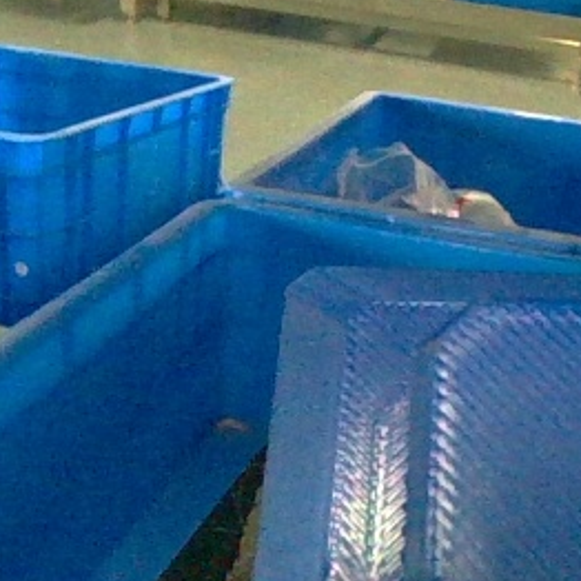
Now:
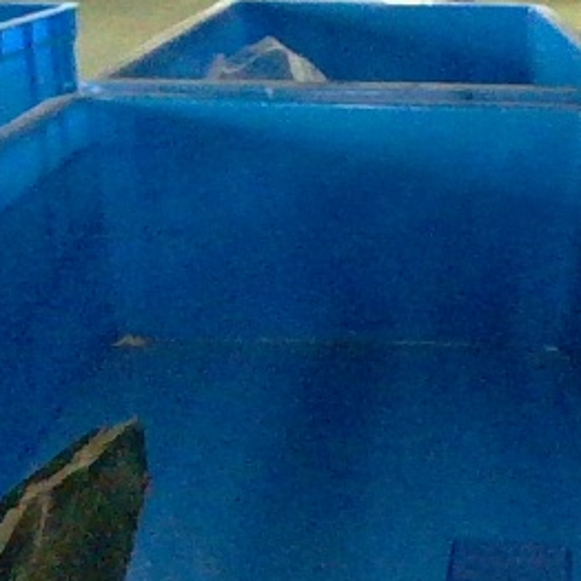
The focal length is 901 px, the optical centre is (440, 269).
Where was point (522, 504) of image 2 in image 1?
out of view
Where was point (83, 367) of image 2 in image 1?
[186, 447]
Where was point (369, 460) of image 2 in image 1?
out of view
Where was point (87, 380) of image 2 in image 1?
[188, 459]
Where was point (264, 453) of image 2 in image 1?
hidden
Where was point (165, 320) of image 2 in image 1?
[265, 411]
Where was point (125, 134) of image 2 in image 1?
[258, 241]
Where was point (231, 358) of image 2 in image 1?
hidden
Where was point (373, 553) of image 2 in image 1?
out of view
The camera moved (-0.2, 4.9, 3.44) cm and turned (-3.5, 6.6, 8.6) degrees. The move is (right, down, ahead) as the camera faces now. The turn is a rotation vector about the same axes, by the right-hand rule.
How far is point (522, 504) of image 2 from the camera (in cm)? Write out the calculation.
Same point in image 1: out of view, so can't triangulate
Depth by eye ~ 42.5 cm
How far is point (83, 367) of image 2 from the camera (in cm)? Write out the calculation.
Same point in image 1: (186, 447)
Lens distortion: small
Without the rotation = (186, 447) rotated by (3.5, -6.6, -8.6) degrees = (100, 441)
Disparity in y = 441 - 367 = 74 px
Pixels from centre = 441 - 269 = 172 px
Depth = (focal length * move down - pixels from centre * move ahead) / disparity = (901 * 4.9 - 172 * 3.44) / 74 = (4414.9 - 591.68) / 74 = 3823.22 / 74 = 51.7 cm
